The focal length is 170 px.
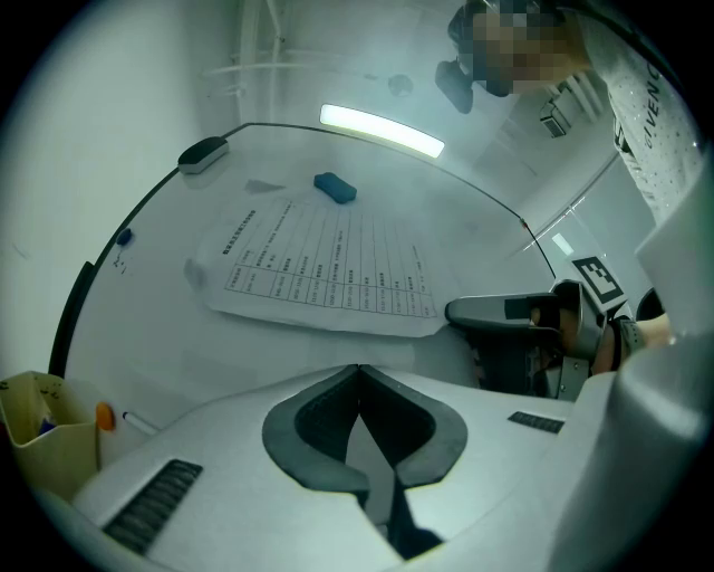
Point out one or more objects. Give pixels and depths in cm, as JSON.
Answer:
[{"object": "sheet", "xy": [325, 269], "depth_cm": 17.6}]

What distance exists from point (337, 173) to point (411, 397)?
0.35 metres

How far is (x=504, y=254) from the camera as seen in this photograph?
1.050 feet

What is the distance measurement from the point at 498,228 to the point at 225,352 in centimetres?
62.4

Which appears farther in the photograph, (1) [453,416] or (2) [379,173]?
(2) [379,173]

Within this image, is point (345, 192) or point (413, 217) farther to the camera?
point (413, 217)

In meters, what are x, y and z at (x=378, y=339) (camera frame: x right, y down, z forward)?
(0.021, 0.052, 0.156)

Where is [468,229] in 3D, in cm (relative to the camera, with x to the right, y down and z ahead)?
(23.8, -11.8, 31.2)

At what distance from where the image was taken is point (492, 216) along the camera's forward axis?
424mm

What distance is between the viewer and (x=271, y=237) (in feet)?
0.59

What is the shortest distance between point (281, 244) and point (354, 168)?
255mm

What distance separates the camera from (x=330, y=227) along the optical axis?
208 mm

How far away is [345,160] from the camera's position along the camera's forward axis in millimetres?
326

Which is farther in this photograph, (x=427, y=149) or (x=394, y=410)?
(x=427, y=149)

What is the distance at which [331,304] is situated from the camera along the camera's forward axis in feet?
0.53

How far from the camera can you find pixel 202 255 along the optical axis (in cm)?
14.7

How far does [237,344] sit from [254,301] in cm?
4.2

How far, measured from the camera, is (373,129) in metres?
1.22
